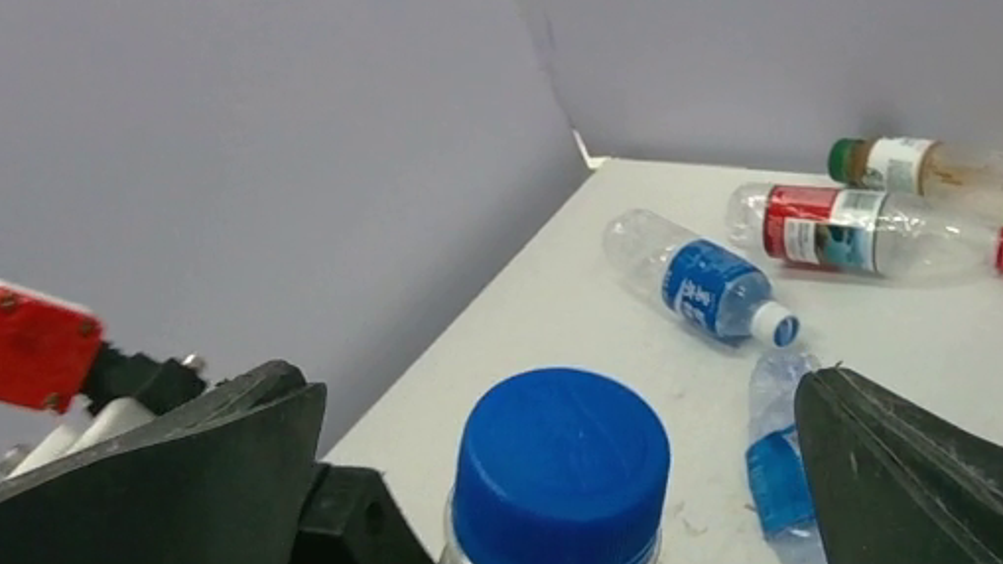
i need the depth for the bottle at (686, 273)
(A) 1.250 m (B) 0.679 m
B
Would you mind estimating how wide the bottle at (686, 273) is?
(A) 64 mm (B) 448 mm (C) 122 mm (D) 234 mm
A
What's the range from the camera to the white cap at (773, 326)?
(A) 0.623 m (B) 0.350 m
A
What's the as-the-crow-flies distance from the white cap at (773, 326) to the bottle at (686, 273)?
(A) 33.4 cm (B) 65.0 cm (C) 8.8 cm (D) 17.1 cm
C
